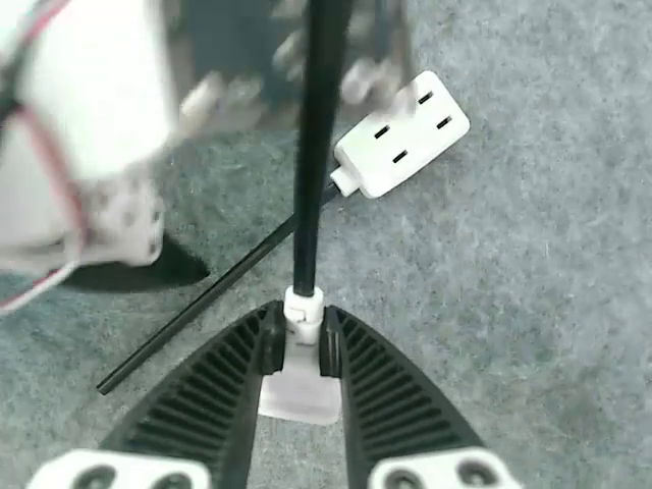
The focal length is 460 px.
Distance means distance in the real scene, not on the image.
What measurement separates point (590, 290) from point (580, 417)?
5.9cm

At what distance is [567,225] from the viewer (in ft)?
0.694

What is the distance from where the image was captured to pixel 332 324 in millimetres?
122

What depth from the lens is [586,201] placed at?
0.694ft

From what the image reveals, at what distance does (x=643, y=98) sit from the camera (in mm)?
212

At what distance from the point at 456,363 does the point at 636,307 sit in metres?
0.087

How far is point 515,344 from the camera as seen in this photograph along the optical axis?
21.2 centimetres

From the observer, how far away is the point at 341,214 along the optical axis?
8.14 inches

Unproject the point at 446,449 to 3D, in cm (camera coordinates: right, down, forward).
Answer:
(2.2, 3.7, 8.1)

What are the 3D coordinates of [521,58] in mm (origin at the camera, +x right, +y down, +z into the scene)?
(90, -82, 209)

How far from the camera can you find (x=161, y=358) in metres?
0.202

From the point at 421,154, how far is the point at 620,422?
0.518 feet

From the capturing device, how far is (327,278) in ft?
0.680

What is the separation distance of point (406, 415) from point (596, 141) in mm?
181

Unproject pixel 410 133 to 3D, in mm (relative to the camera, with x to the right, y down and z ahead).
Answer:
(36, -44, 189)

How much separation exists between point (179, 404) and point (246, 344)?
24 mm

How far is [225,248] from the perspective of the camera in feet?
0.669

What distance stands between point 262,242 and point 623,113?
0.573 ft
